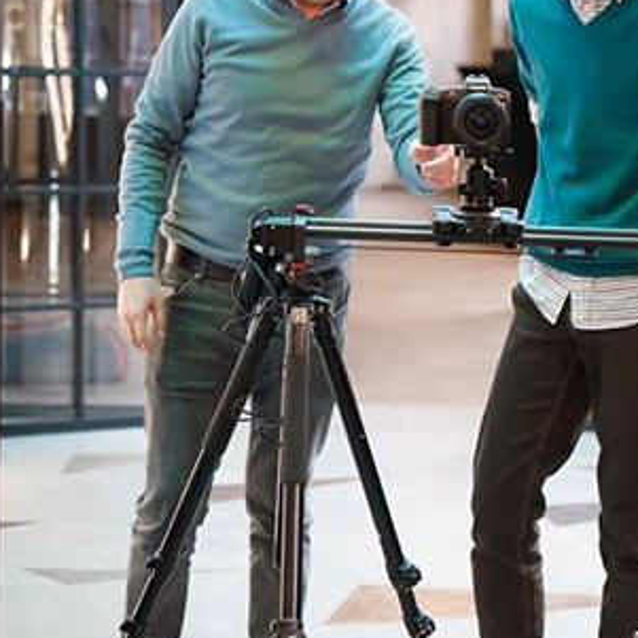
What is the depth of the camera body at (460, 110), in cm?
282.8
